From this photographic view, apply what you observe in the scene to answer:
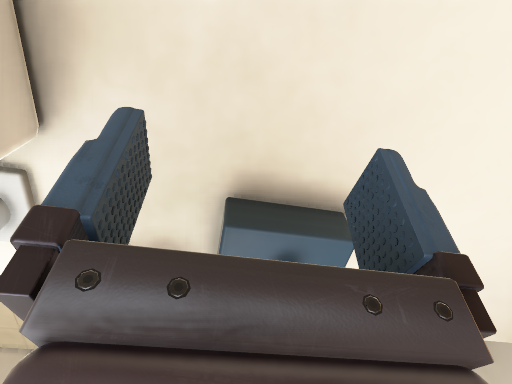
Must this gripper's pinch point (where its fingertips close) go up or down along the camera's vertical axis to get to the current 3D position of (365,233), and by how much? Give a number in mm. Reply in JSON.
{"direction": "down", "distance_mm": 30}

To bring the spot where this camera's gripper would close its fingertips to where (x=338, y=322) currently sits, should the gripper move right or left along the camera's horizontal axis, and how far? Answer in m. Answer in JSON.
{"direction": "right", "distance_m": 0.016}

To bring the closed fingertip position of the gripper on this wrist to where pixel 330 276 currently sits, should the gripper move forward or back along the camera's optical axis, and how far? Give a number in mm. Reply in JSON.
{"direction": "back", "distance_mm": 62}

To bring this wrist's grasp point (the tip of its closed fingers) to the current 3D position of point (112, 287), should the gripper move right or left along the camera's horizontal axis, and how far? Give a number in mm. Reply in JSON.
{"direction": "left", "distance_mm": 30}

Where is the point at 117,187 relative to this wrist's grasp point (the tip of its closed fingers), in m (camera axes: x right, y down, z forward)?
(-0.044, 0.011, -0.040)

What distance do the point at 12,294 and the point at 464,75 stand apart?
1.045 ft

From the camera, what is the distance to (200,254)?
67 mm

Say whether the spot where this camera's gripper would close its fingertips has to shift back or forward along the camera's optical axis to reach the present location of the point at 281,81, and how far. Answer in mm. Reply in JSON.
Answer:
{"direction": "forward", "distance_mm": 115}

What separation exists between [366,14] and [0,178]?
13.63 inches

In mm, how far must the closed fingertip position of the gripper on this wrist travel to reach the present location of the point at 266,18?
149

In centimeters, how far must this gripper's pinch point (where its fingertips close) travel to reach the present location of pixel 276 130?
14.5

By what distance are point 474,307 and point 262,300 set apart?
0.061 metres

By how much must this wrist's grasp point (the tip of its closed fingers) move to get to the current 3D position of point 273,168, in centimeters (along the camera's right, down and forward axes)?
(1.6, -1.0, 15.8)

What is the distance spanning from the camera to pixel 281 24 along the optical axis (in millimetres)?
223

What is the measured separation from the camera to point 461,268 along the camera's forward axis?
8.5 cm

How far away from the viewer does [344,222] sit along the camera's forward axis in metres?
0.301

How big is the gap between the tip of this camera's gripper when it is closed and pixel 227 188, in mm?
172

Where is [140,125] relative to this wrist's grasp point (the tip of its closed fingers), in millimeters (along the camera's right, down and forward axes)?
(-43, -11, -24)

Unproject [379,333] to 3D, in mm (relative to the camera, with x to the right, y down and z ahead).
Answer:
(26, 30, 62)

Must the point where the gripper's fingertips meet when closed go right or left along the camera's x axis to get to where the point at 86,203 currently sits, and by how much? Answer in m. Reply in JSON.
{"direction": "left", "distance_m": 0.047}
